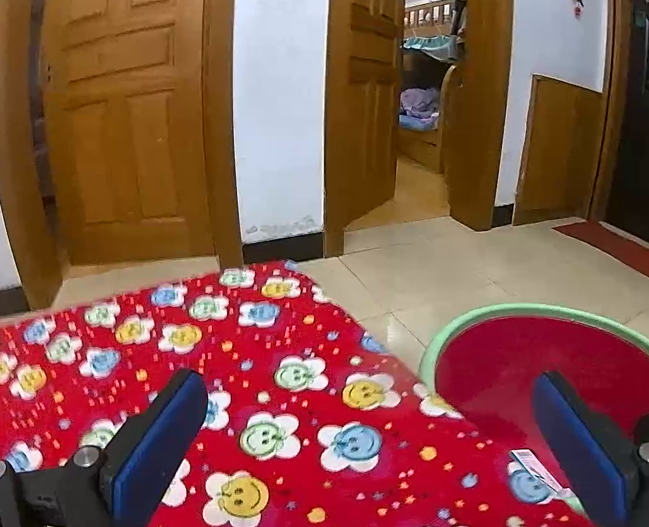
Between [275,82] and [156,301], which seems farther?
[275,82]

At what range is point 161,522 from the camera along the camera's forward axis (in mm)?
157

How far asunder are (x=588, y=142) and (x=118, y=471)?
2.702 meters

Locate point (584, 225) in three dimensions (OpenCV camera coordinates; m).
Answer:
(1.681, -0.251, 2.103)

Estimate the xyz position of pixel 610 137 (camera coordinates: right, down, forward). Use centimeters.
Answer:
(184.0, -83.6, 192.4)

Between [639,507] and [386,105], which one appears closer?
[639,507]

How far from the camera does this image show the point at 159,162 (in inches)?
59.69

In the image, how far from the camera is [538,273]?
154.3cm

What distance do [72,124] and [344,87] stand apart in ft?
3.956

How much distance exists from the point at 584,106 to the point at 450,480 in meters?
2.496

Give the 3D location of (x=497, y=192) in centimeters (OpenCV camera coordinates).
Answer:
(94.6, -39.4, 195.7)

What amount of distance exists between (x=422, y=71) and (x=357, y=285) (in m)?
3.017

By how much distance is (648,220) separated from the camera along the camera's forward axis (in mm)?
1830

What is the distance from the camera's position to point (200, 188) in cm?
157.7

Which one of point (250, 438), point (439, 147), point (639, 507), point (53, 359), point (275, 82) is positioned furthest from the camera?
point (439, 147)

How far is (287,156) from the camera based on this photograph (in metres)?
1.463

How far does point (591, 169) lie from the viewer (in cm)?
208.8

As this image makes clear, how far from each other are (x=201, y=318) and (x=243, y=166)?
1.180 m

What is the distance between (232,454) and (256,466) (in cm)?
1.7

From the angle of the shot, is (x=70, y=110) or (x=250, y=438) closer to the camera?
(x=250, y=438)

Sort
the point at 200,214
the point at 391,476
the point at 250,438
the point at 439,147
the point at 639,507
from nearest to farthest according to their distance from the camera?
1. the point at 639,507
2. the point at 391,476
3. the point at 250,438
4. the point at 200,214
5. the point at 439,147

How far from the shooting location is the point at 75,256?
1620mm

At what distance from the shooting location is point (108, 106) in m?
1.376
